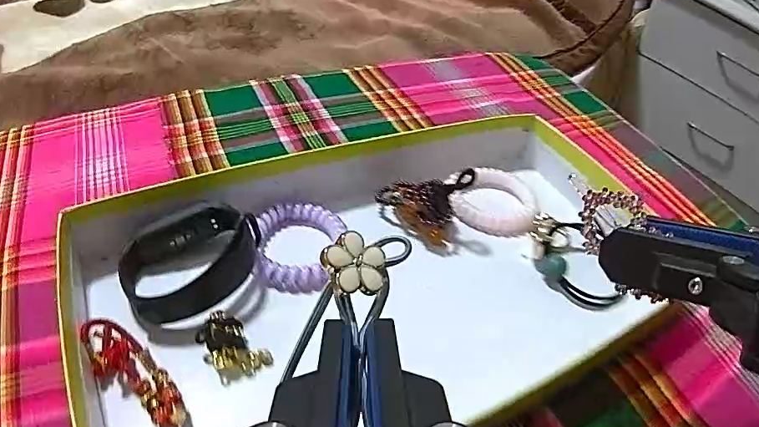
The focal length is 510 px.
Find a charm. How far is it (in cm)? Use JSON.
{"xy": [421, 206], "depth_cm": 25.3}
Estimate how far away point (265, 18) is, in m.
0.618
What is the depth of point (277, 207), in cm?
25.6
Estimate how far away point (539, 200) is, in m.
0.296
